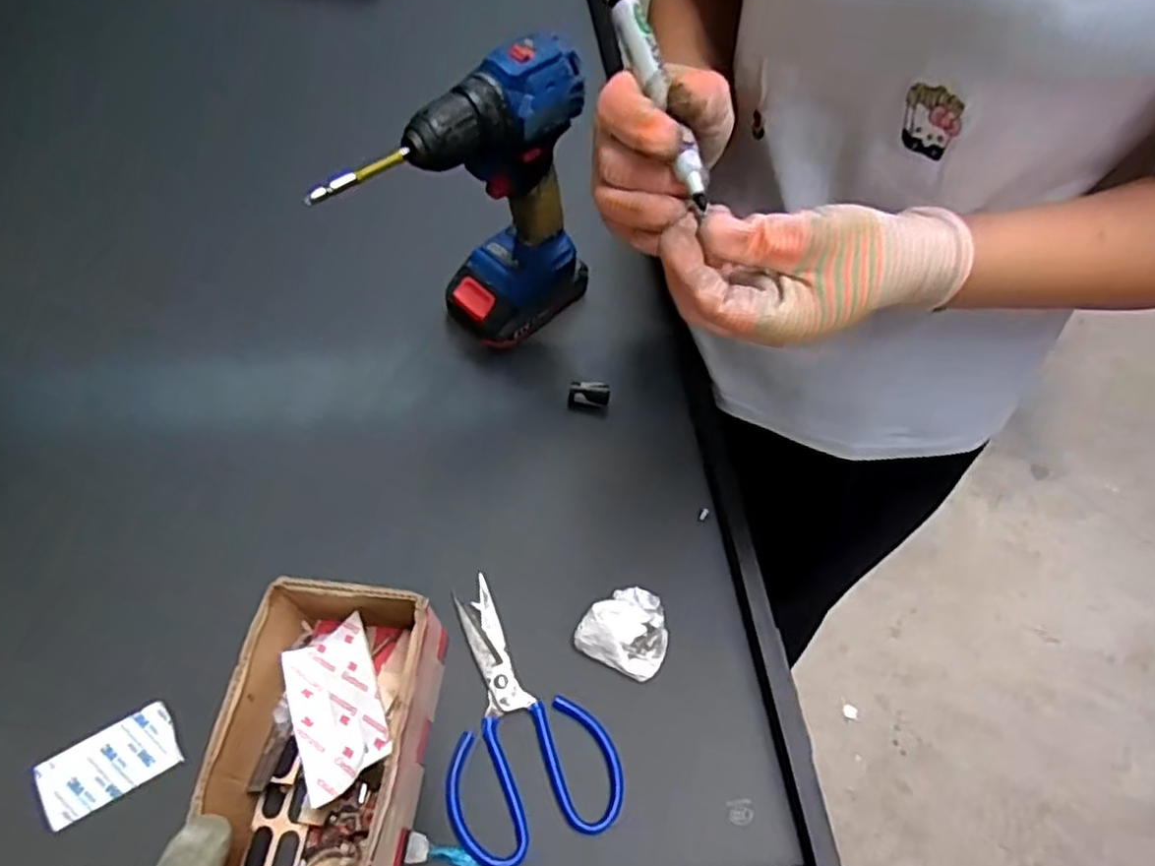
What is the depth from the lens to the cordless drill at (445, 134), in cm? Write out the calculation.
Edges: (314, 204), (534, 35)
Real span across the view ≈ 22.1 cm
Span in pixels = √((534 - 314)² + (204 - 35)²) = 277 px
Focal length ≈ 720 px
Depth = focal length · real span / span in pixels = 720 · 22.1 / 277 = 57.4 cm
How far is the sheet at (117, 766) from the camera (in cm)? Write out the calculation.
Edges: (40, 803), (175, 729)
Real span across the view ≈ 10.7 cm
Span in pixels = √((175 - 40)² + (803 - 729)²) = 154 px
Depth = focal length · real span / span in pixels = 720 · 10.7 / 154 = 50.0 cm
